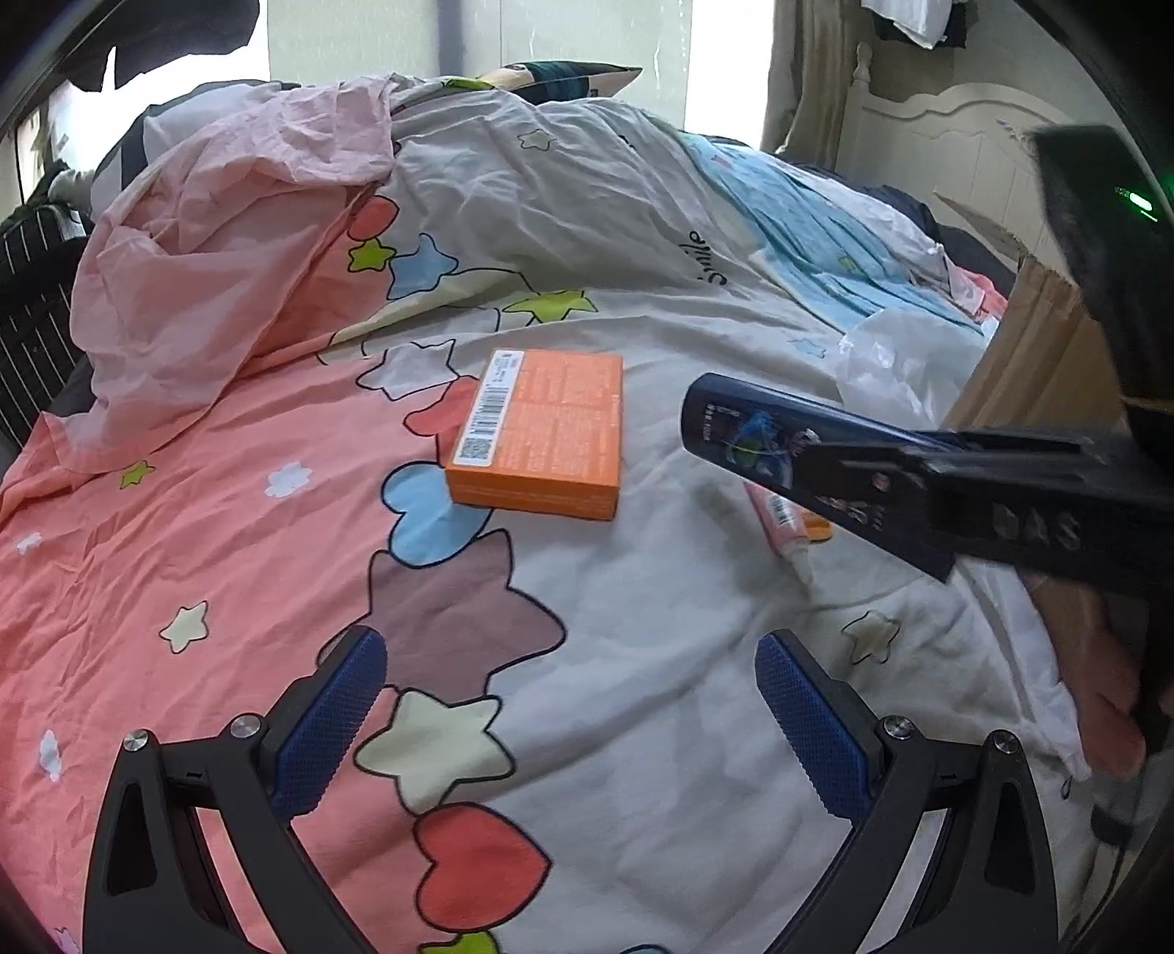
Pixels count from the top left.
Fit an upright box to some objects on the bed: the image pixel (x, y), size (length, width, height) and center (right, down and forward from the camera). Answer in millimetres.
- orange box: [541, 431], [95, 73, 26], [-21, -25, 224] mm

